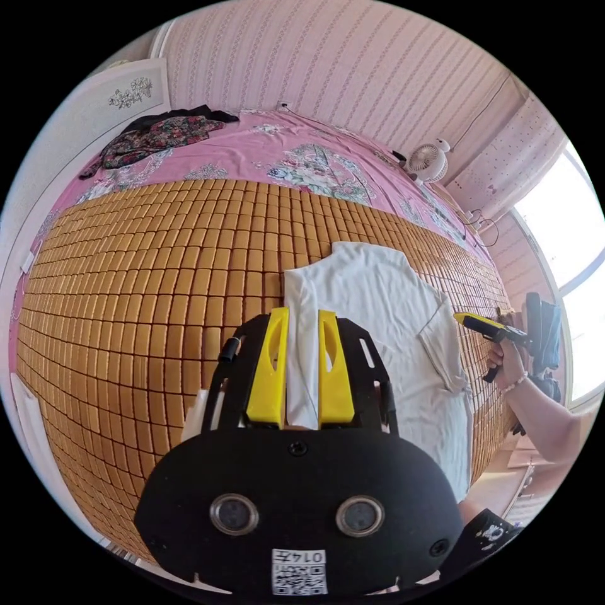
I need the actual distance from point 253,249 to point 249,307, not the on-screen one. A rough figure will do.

It's about 13 cm.

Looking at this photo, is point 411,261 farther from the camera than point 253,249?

Yes

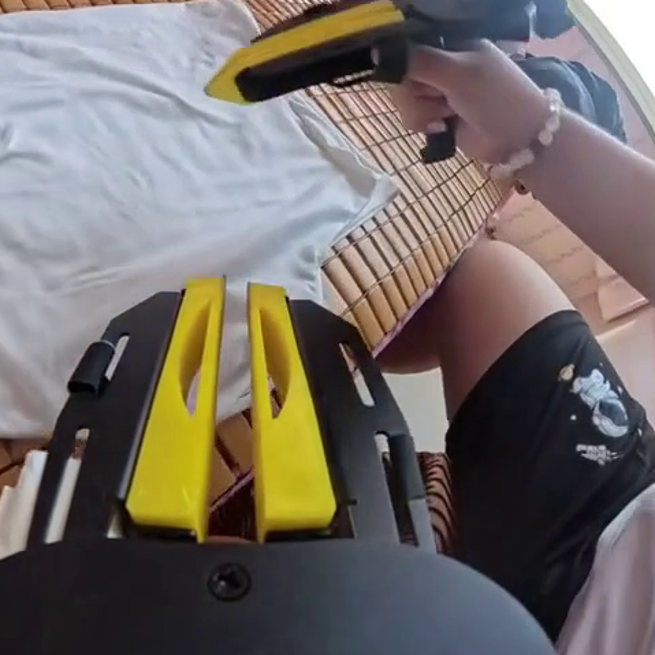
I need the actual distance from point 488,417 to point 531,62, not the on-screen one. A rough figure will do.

It's about 95 cm.

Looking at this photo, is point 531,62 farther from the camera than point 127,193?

Yes

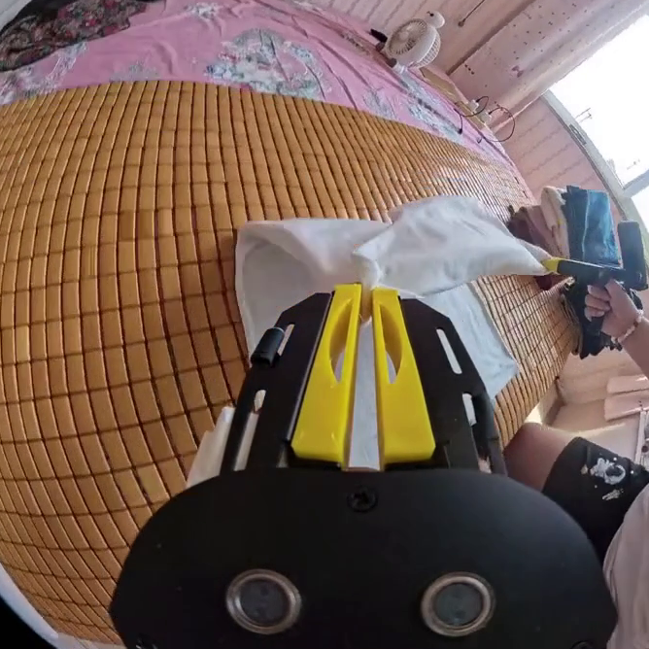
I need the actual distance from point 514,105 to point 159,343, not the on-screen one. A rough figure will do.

It's about 293 cm.

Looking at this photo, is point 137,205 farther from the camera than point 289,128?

No

